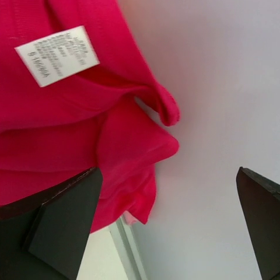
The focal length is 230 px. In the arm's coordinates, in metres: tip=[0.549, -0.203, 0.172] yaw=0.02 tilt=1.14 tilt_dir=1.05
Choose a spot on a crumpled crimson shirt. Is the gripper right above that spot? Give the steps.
Crumpled crimson shirt: at (52, 116)
Going straight down, the gripper lands at: (109, 165)
Error right in the picture ≈ -0.048 m
Error up in the picture ≈ 0.036 m
Picture right, in the arm's axes = (cos(yaw), sin(yaw)) = (cos(0.02), sin(0.02)) = (1.000, 0.020)
Picture up, in the arm's axes = (-sin(yaw), cos(yaw)) = (-0.020, 1.000)
Move = error right · picture right + error up · picture up = -0.048 · (1.000, 0.020) + 0.036 · (-0.020, 1.000) = (-0.049, 0.035) m
New position = tip + move = (0.549, -0.203) + (-0.049, 0.035) = (0.500, -0.168) m
Distance to move = √((-0.049)² + 0.035²) = 0.060 m
Lined up (within 0.02 m)? 0.060 ≥ 0.02, so no
